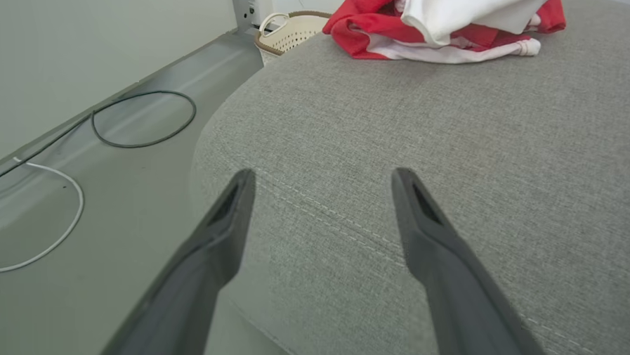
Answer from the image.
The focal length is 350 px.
> What's the depth to pixel (291, 147)? Round it.
Roughly 23 cm
> What's the distance from my viewpoint to pixel (88, 67)? Round it.
Roughly 56 cm
> Is pixel (449, 281) more than 3 cm from where the picture was taken?
Yes
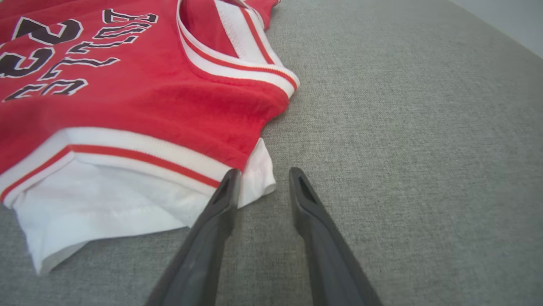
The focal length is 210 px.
> What's the depth to pixel (408, 291)? Round it.
Roughly 8 cm
> What's the distance from my viewpoint to pixel (354, 38)? Round it.
Roughly 18 cm
> Is pixel (335, 185) more than 4.4 cm from where the picture was taken?
Yes
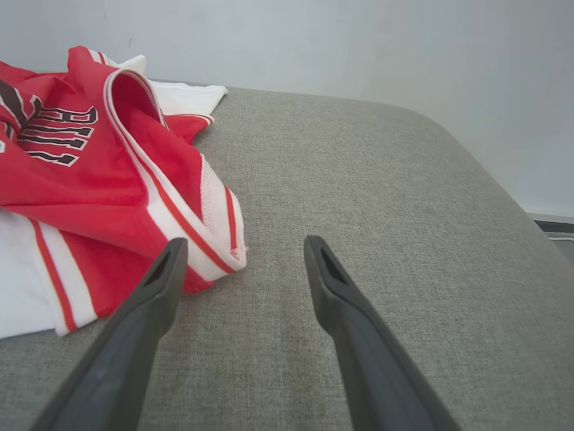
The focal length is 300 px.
> What's the depth to pixel (422, 136)? Round it.
Roughly 33 cm
> What's the distance from my viewpoint to pixel (564, 348)? Round it.
Roughly 18 cm
> Is pixel (335, 50) more than 85 cm from where the picture was taken?
No
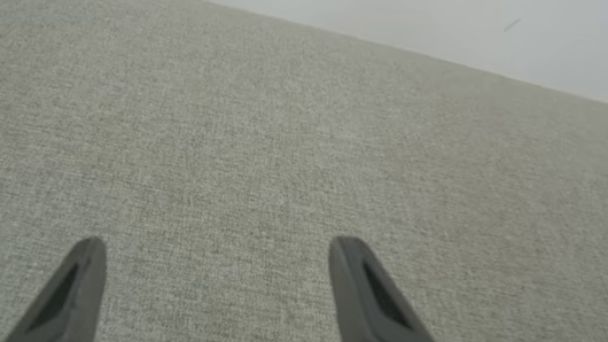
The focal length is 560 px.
> What's the depth to pixel (34, 65)? Round it.
Roughly 25 cm
> What's the distance from my viewpoint to pixel (571, 76)? Round it.
Roughly 65 cm
> Is pixel (458, 57) more than 100 cm from where the picture was taken?
No
